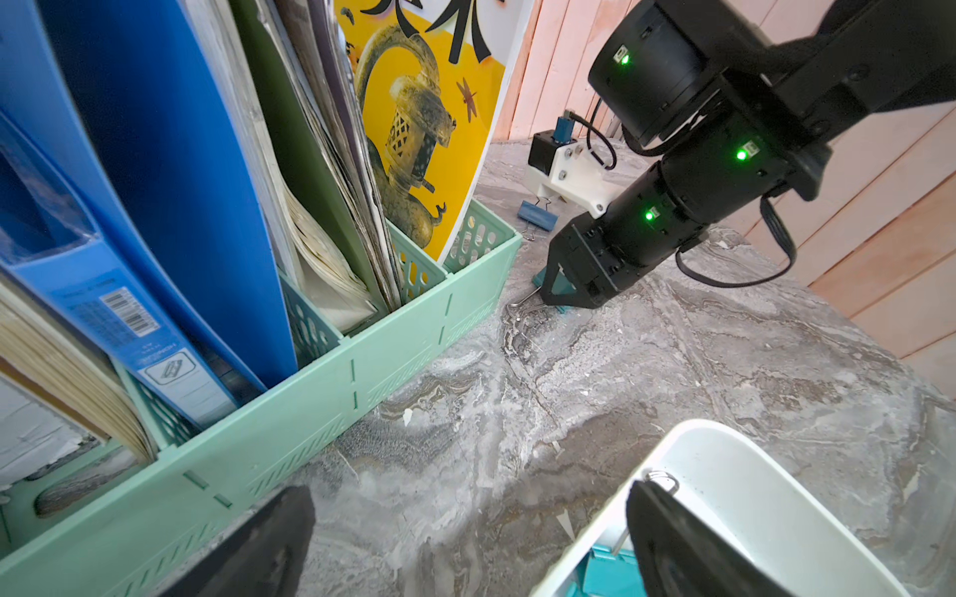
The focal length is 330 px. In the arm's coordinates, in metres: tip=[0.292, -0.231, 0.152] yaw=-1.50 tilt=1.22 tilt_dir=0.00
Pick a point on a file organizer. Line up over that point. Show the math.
File organizer: pixel (127, 533)
Going straight down, the gripper lands at: (422, 565)
Gap right in the picture ≈ -0.123 m
Gap up in the picture ≈ 0.000 m
Picture right, in the arm's axes = (cos(yaw), sin(yaw)) = (cos(-1.50), sin(-1.50)) = (0.071, -0.997)
Picture up, in the arm's axes = (-sin(yaw), cos(yaw)) = (0.997, 0.071)
Move = gap right × picture right + gap up × picture up = -0.123 × (0.071, -0.997) + 0.000 × (0.997, 0.071) = (-0.009, 0.123) m
Target = tip + move = (0.292, -0.231) + (-0.009, 0.123) = (0.283, -0.108) m
Length of the move = √((-0.009)² + 0.123²) = 0.123 m
Already lined up (within 0.02 m)? 0.123 ≥ 0.02, so no
